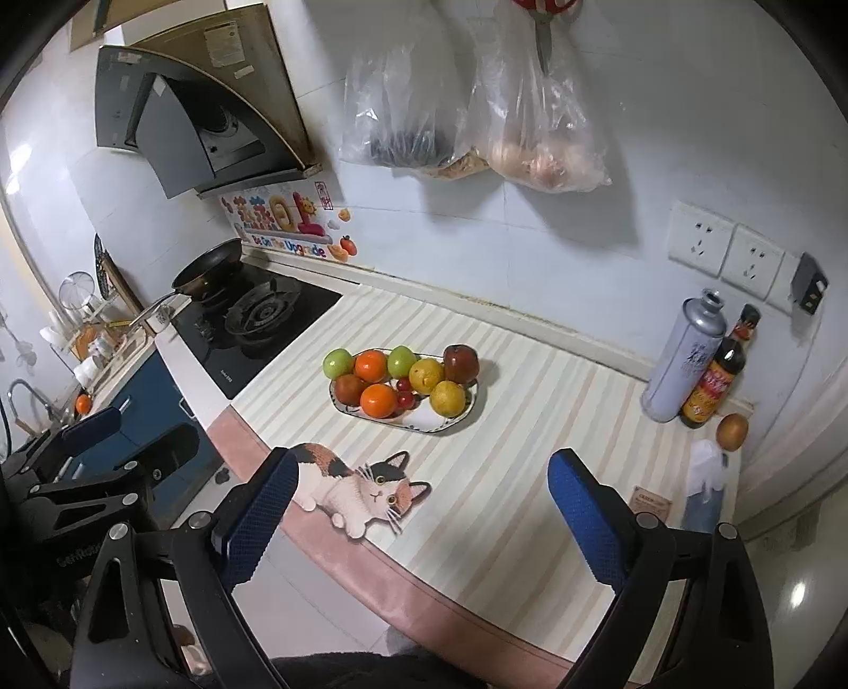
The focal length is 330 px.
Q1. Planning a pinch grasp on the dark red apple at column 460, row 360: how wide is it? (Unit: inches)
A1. 2 inches

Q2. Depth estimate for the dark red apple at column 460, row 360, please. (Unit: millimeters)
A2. 525 millimeters

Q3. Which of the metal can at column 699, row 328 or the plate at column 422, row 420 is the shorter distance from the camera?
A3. the metal can

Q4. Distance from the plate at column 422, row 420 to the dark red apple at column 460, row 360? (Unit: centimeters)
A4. 12 centimeters

